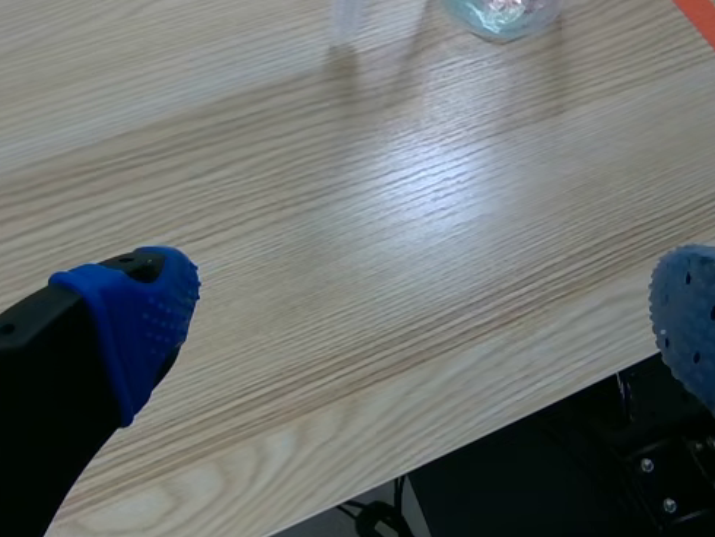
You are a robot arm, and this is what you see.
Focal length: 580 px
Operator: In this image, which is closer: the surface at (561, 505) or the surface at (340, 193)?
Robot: the surface at (561, 505)
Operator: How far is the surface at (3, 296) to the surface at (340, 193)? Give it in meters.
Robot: 0.158 m
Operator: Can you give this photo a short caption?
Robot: Gripper with blue fingertips above a table
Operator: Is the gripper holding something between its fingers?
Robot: No, there is nothing between its fingers.
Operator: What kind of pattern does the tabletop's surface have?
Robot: Light wood grain
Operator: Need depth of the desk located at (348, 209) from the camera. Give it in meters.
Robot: 0.269 m
